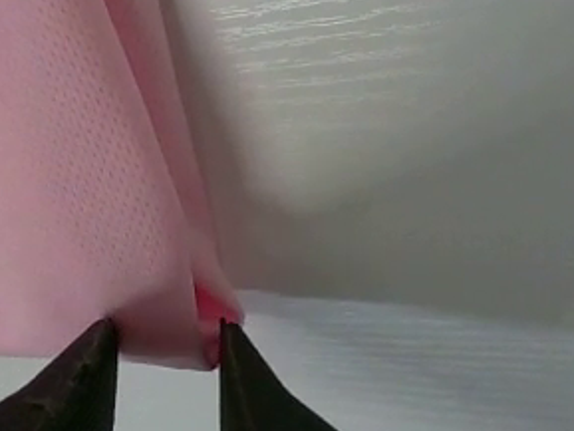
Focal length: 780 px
Operator: How far away from the viewer does the surface at column 116, row 193 sit?
A: 39.3 cm
B: 23.7 cm
C: 14.3 cm
D: 8.6 cm
Robot: C
Operator: How far do you reckon the surface at column 171, row 108 is from the surface at column 149, row 294?
A: 3.7 cm
B: 1.7 cm
Robot: A
Operator: For this image, is the camera closer to the surface at column 8, row 124 or not, when compared with the surface at column 561, row 145?
A: No
B: Yes
Robot: A
Operator: Compute the depth of the surface at column 106, row 398 in camera coordinates.
A: 13.2 cm
B: 4.3 cm
C: 9.0 cm
D: 6.2 cm
Robot: A
Operator: Guess how far the surface at column 479, row 134 is from the lens.
A: 5.9 cm
B: 12.4 cm
C: 1.4 cm
D: 2.8 cm
Robot: B
Operator: How far is it from the surface at column 561, row 145 over to the surface at column 116, row 193?
A: 5.2 cm
B: 7.5 cm
C: 11.0 cm
D: 15.9 cm
Robot: B
